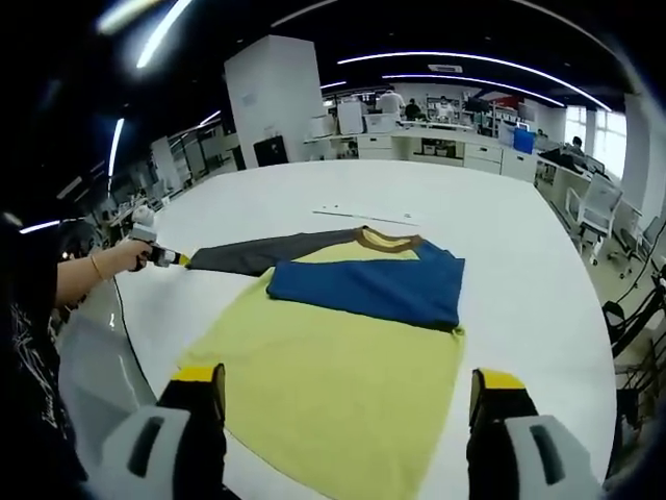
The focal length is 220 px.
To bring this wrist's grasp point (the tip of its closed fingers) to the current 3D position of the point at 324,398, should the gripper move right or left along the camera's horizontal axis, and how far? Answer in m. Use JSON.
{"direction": "left", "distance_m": 0.034}

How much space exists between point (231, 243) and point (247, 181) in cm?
73.7

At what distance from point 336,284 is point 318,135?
257.2cm

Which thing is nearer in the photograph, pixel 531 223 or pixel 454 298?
pixel 454 298

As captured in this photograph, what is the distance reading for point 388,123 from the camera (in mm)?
1965

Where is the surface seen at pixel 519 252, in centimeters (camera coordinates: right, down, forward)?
(36.7, -3.1, 35.1)

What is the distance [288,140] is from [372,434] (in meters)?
3.087

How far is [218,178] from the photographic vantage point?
146.7 cm

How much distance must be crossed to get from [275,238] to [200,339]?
29.3 cm

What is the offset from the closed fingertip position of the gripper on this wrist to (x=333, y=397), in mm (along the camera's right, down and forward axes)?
(-23, 89, 86)

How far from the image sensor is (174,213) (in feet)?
3.215

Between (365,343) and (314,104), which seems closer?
(365,343)

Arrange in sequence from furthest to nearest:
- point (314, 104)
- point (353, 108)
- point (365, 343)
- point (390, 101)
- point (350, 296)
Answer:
point (390, 101) > point (314, 104) > point (353, 108) > point (350, 296) > point (365, 343)

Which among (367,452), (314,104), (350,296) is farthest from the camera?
(314,104)

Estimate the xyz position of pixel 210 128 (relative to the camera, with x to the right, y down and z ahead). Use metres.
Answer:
(-3.846, -3.994, 4.505)

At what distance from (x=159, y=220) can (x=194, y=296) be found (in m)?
1.058

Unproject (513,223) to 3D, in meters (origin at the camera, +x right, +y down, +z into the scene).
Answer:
(0.440, -0.114, 0.438)

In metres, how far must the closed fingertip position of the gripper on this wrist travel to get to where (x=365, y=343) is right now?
0.143

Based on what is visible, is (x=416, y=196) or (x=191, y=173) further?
(x=191, y=173)

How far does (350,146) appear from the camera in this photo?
3.710 meters

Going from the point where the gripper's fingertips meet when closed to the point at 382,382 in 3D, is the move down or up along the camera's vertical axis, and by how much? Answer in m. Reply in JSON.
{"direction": "down", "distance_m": 0.075}

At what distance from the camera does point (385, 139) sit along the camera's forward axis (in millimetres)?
1998

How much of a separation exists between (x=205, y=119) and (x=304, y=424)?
704.2 centimetres

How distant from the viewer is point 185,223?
0.766 m

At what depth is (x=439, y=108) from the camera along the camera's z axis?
13.914ft

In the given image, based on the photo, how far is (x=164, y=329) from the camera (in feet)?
1.023

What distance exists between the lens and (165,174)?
13.224 ft
